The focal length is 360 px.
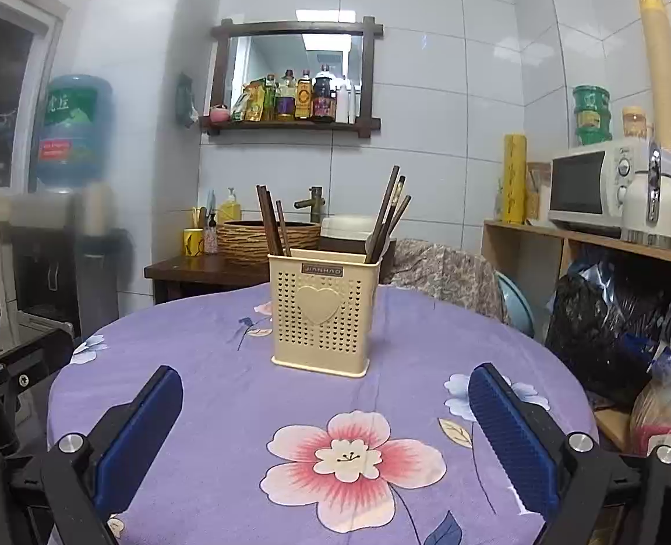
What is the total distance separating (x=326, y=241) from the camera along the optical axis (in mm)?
1065

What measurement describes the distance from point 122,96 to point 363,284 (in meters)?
1.21

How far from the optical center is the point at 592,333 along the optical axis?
66.5cm

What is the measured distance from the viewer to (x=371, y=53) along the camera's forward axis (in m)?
1.34

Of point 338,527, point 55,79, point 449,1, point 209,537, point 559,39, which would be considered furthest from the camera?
point 449,1

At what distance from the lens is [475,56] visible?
135.0 centimetres

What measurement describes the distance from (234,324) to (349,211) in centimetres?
97.6

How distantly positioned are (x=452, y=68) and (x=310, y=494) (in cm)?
166.0

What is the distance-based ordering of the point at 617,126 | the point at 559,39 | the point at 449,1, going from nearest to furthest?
the point at 617,126 → the point at 559,39 → the point at 449,1

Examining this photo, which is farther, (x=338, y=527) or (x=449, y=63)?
(x=449, y=63)

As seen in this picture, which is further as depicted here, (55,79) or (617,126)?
(617,126)

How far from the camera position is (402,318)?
695mm

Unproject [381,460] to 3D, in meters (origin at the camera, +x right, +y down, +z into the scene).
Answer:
(0.044, 0.174, 0.298)

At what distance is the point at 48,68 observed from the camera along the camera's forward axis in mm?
891

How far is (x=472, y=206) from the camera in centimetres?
148.2

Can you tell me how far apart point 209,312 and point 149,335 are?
0.504ft

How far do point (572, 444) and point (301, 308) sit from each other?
16.02 inches

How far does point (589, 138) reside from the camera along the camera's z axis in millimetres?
900

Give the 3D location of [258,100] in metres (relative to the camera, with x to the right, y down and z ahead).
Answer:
(-0.312, -0.708, 1.332)

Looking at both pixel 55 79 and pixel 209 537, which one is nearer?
pixel 209 537

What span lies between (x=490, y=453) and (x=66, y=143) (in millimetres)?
1291

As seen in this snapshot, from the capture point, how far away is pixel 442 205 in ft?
4.88

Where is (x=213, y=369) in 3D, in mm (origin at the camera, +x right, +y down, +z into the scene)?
(-163, 131, 451)
